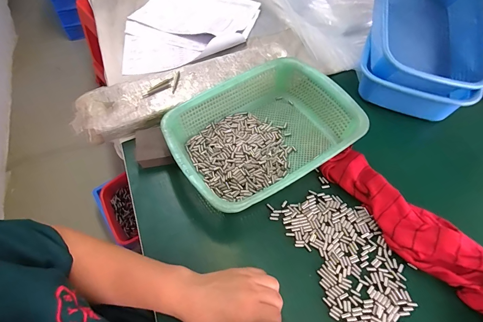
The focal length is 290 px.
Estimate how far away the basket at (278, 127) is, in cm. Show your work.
Edges: (183, 174), (341, 87)
Actual size ≈ 30.9 cm
Apparent size = √((341 - 183)² + (174 - 87)²) = 180 px
Depth = focal length × actual size / apparent size = 290 × 30.9 / 180 = 49.8 cm
